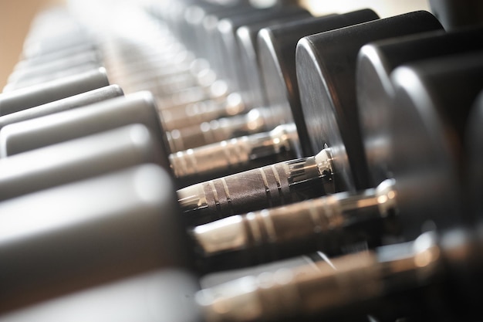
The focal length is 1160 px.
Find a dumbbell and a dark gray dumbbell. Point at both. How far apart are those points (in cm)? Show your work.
Dumbbell: pixel (278, 76), depth ≈ 113.2 cm
Dark gray dumbbell: pixel (316, 104), depth ≈ 101.1 cm
Difference in the image plane ≈ 4.5 cm
Depth difference = 113.2 - 101.1 = 12.1 cm
Straight-line distance = √(difference in the image plane² + depth difference²) = √(4.5² + 12.1²) = 12.9 cm
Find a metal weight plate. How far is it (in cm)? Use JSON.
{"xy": [339, 89], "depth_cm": 94.2}
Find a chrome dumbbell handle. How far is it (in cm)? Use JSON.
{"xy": [295, 228], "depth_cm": 82.2}
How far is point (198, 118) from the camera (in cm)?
145.4
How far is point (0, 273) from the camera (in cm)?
70.0
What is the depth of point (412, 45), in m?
0.852
